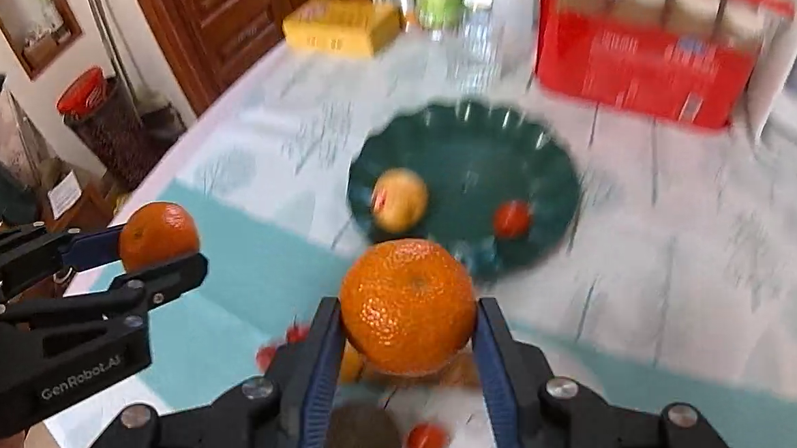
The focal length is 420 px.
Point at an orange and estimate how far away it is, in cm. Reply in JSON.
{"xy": [408, 295], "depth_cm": 10.7}
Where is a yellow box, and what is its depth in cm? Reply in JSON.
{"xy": [351, 27], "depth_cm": 61.2}
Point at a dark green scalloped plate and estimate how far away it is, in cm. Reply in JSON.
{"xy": [480, 157], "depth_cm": 46.6}
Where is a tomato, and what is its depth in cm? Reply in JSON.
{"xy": [514, 215], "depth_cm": 38.6}
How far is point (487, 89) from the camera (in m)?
0.551
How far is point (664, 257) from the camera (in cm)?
36.7
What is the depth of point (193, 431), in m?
0.067
